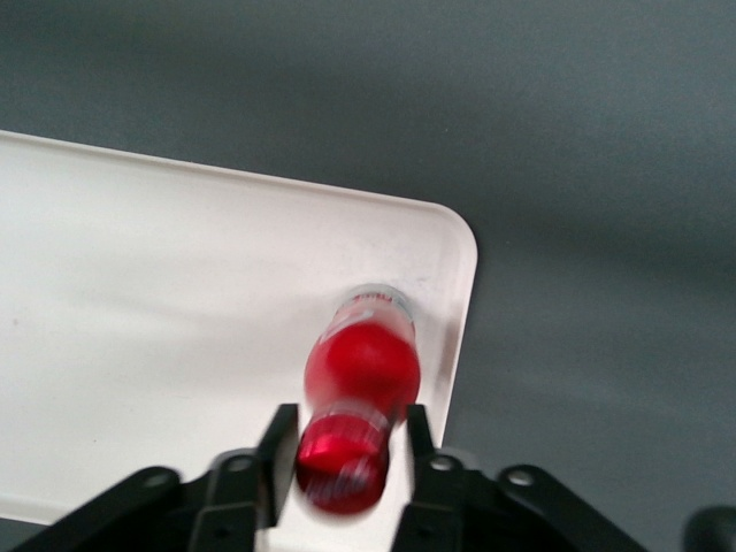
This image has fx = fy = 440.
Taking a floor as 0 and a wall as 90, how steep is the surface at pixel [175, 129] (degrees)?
0°

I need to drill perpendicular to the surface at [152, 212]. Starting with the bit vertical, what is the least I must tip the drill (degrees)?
0°

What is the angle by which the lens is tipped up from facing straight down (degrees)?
5°

